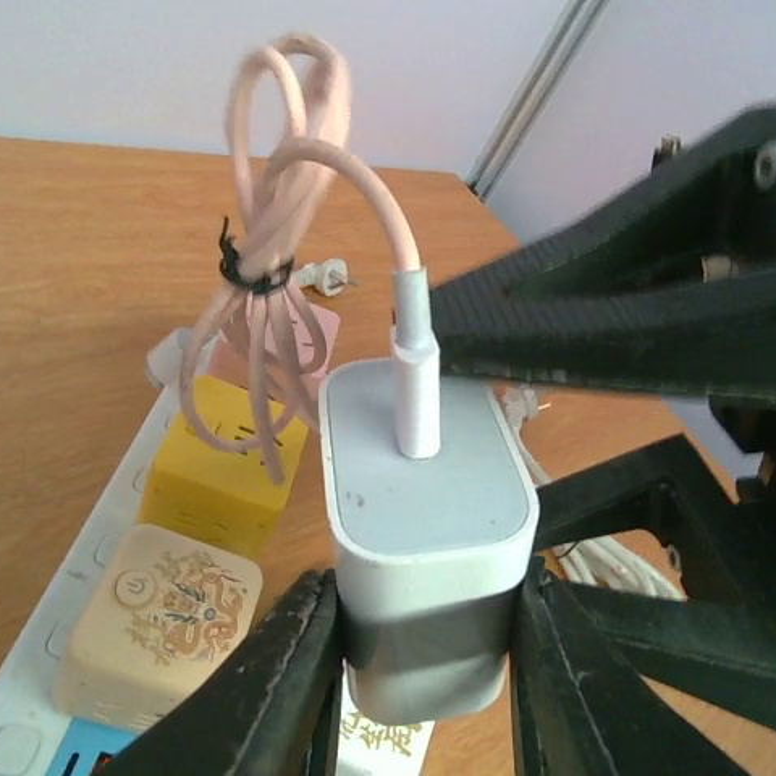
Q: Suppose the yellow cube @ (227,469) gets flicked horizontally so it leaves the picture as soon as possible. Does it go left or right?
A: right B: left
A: B
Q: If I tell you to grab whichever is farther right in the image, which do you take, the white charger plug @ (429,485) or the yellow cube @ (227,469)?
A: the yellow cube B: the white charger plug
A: B
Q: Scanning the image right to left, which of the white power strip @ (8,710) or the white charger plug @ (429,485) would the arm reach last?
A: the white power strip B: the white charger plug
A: A
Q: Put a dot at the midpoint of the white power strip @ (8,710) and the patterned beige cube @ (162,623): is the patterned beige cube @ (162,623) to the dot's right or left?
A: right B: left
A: A
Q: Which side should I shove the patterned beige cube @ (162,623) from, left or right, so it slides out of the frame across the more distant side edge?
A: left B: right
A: A
